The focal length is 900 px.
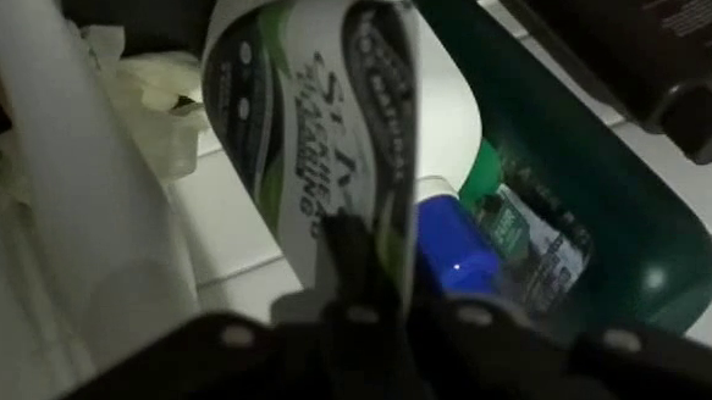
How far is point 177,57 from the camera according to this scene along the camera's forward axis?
1.439 ft

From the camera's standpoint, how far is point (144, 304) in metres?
0.214

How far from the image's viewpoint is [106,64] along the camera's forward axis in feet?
1.323

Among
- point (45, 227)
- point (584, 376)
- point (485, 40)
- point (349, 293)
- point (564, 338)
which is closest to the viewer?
point (584, 376)

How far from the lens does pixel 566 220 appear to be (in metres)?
0.347

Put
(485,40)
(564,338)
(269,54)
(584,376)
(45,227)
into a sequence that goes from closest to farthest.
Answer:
(584,376) → (269,54) → (45,227) → (564,338) → (485,40)

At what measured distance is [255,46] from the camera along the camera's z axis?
17.1 cm

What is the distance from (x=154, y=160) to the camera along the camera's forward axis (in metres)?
0.397

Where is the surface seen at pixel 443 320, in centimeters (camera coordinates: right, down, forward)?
(1.2, 1.7, 13.1)

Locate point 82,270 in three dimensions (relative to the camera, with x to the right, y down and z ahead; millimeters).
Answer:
(-68, 18, 217)

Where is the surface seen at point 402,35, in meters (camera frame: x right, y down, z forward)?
(0.007, -0.025, 0.137)

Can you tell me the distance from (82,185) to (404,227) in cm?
11.3

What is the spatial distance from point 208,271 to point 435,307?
0.955 ft

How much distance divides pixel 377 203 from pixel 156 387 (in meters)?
0.053

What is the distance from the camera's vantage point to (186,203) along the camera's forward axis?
1.414ft

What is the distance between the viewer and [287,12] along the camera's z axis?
0.523ft

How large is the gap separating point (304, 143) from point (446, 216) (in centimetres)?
19.6

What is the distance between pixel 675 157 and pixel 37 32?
0.332 m

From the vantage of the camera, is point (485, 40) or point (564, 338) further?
point (485, 40)

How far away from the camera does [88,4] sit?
39.1 centimetres

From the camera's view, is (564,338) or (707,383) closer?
(707,383)

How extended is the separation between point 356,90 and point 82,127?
0.112 m
